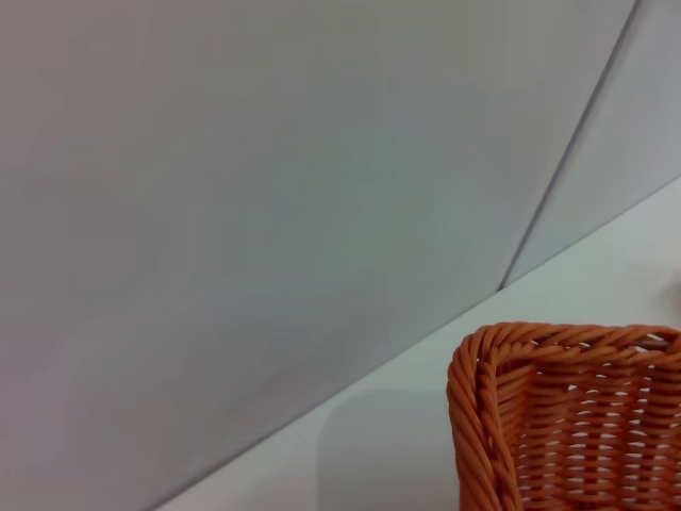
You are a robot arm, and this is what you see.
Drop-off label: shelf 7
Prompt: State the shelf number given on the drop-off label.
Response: Shelf 7

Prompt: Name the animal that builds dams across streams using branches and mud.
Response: Beavers build dams across streams using branches and mud.

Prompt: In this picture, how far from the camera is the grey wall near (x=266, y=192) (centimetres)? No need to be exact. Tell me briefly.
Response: The camera is 18 cm from the grey wall near (x=266, y=192).

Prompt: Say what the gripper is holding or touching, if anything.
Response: No gripper can be seen in the photo, and nothing appears to be held.

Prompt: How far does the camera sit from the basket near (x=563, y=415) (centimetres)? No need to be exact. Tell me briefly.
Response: Maybe 24 cm.

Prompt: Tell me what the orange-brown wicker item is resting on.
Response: The wicker basket is on a white surface.

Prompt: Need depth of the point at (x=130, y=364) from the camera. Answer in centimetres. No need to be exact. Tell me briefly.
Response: About 19 cm.

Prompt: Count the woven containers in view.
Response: One

